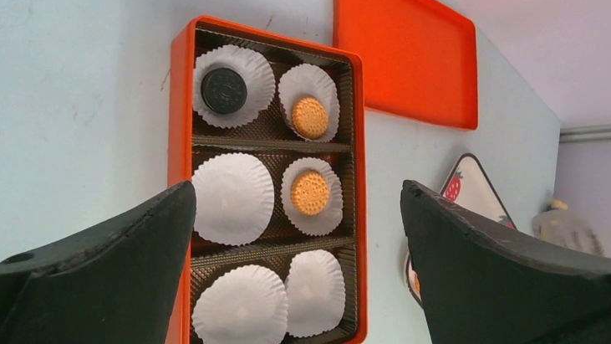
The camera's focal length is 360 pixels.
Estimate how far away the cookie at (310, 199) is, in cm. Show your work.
Real size ≈ 4.9 cm
Edges: (310, 172), (310, 215)
Size in pixels = 215 − 172 = 43 px
Depth = focal length × real size / size in pixels = 360 × 4.9 / 43 = 41.0 cm
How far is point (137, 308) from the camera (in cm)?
9.6
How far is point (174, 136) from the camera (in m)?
0.320
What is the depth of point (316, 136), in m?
0.413
